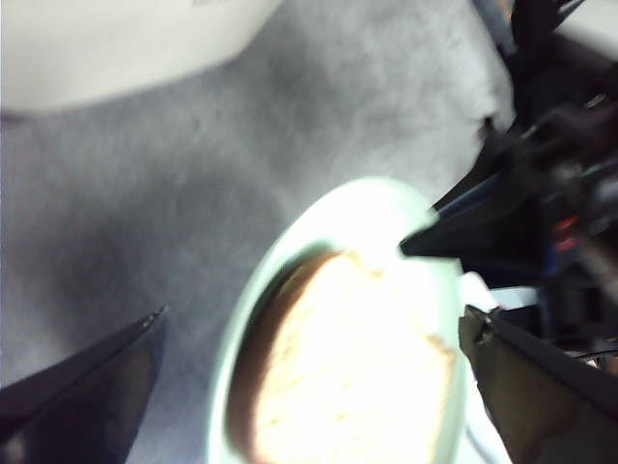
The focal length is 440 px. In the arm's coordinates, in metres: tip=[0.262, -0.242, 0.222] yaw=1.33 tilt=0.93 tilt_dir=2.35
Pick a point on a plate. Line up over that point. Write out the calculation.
Plate: at (242, 329)
Spot straight below the gripper: (287, 329)
Offset right in the image: about -0.013 m
Offset up in the image: about 0.000 m
Image right, in the arm's axes = (cos(yaw), sin(yaw)) = (cos(1.33), sin(1.33)) = (0.238, 0.971)
Image up, in the arm's axes = (-sin(yaw), cos(yaw)) = (-0.971, 0.238)
Move = offset right * image right + offset up * image up = -0.013 * (0.238, 0.971) + 0.000 * (-0.971, 0.238) = (-0.003, -0.013) m
New position = tip + move = (0.262, -0.242) + (-0.003, -0.013) = (0.259, -0.255) m
Distance to move = sqrt((-0.003)^2 + (-0.013)^2) = 0.013 m
Lined up before the move (within 0.02 m)? 0.013 < 0.02, so yes
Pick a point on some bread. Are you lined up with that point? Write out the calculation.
Bread: at (349, 378)
Spot straight below the gripper: (287, 329)
Offset right in the image: about 0.031 m
Offset up in the image: about -0.014 m
Image right, in the arm's axes = (cos(yaw), sin(yaw)) = (cos(1.33), sin(1.33)) = (0.238, 0.971)
Image up, in the arm's axes = (-sin(yaw), cos(yaw)) = (-0.971, 0.238)
Move = offset right * image right + offset up * image up = 0.031 * (0.238, 0.971) + (-0.014) * (-0.971, 0.238) = (0.021, 0.027) m
New position = tip + move = (0.262, -0.242) + (0.021, 0.027) = (0.283, -0.215) m
Distance to move = sqrt(0.021^2 + 0.027^2) = 0.034 m
Lined up (within 0.02 m)? 0.034 >= 0.02, so no
